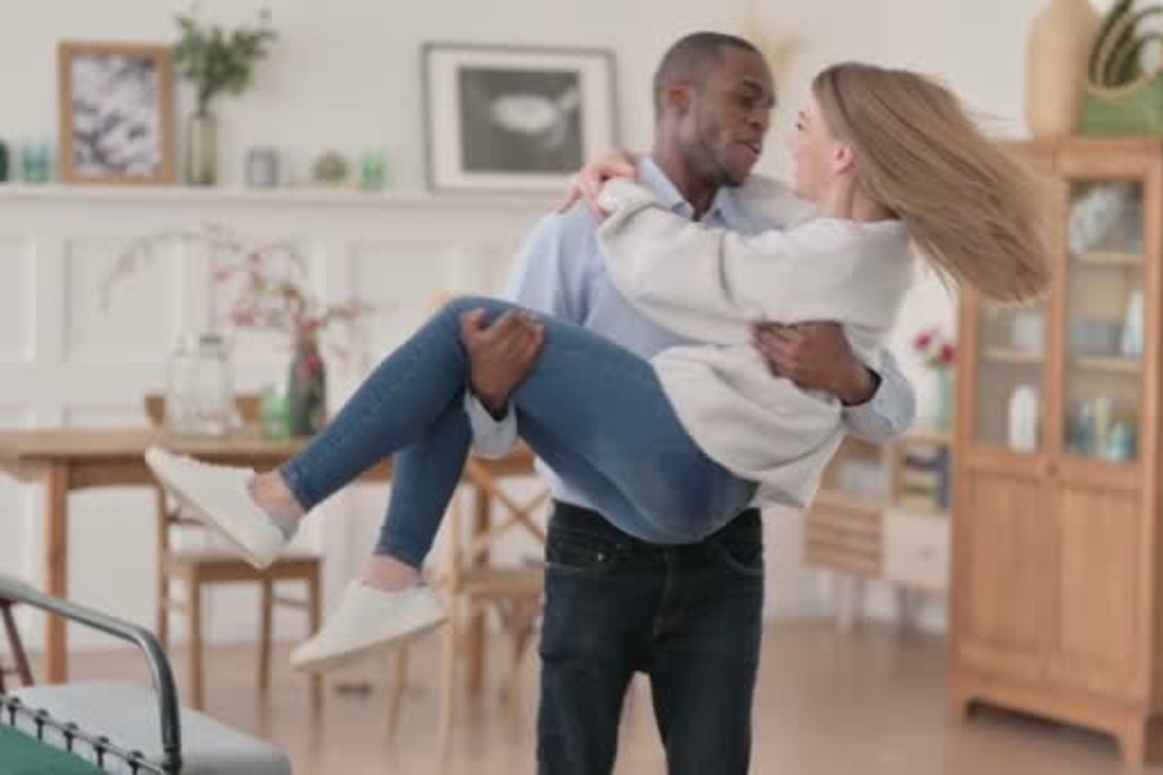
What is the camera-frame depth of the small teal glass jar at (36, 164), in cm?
753.5
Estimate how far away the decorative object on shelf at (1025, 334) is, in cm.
669.1
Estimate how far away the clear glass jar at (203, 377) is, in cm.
615.2
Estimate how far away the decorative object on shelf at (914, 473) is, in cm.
785.2
